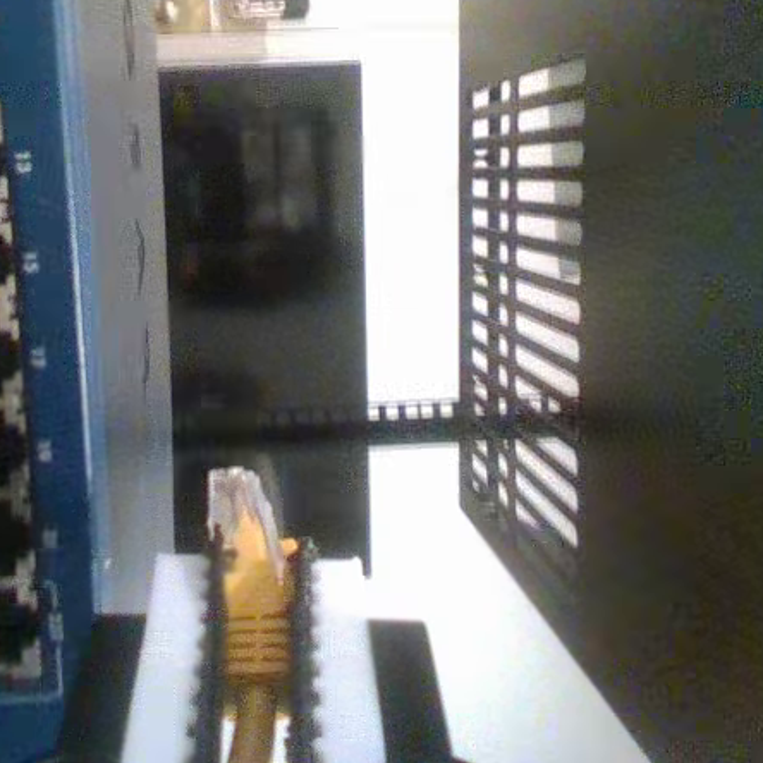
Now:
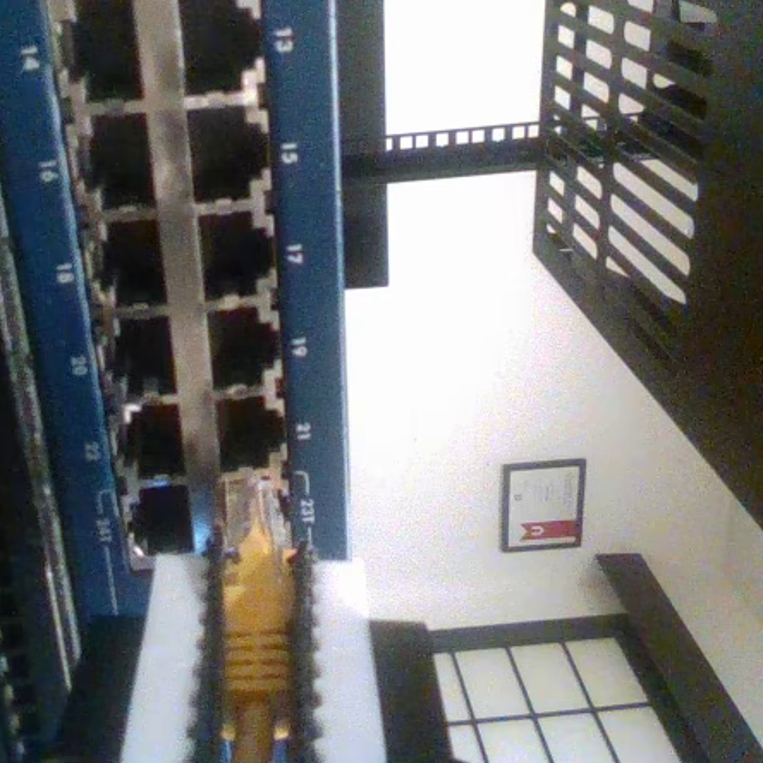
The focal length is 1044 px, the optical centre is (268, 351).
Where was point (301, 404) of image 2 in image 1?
[46, 512]
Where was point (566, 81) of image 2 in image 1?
[482, 345]
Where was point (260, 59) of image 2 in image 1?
[2, 177]
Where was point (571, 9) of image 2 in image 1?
[482, 279]
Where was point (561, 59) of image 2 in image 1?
[476, 324]
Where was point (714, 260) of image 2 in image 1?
[595, 493]
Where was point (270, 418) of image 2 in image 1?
[17, 526]
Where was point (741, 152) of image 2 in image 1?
[606, 386]
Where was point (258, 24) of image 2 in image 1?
[0, 148]
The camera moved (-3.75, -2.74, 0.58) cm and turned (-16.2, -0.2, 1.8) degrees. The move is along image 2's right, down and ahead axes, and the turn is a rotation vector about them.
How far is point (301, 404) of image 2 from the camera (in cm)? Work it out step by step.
Same point in image 1: (46, 512)
Lens distortion: small
With the camera's turn undone = (46, 512) rotated by (16.2, 0.2, -1.8) degrees = (51, 222)
Shift in x = 51 - 301 = -250 px
Pixels from centre = 51 - 268 = -217 px
Depth = (focal length * move right - pixels from centre * move ahead) / shift = (1044 * (-3.75) - (-217) * 0.58) / (-250) = (-3915 - (-125.86)) / (-250) = -3789.14 / (-250) = 15.2 cm
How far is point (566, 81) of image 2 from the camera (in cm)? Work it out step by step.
Same point in image 1: (482, 345)
Lens distortion: small
With the camera's turn undone = (482, 345) rotated by (16.2, 0.2, -1.8) degrees = (490, 34)
Shift in x = 490 - 566 = -76 px
Pixels from centre = 490 - 268 = 222 px
Depth = (focal length * move right - pixels from centre * move ahead) / shift = (1044 * (-3.75) - 222 * 0.58) / (-76) = (-3915 - 128.76) / (-76) = -4043.76 / (-76) = 53.2 cm
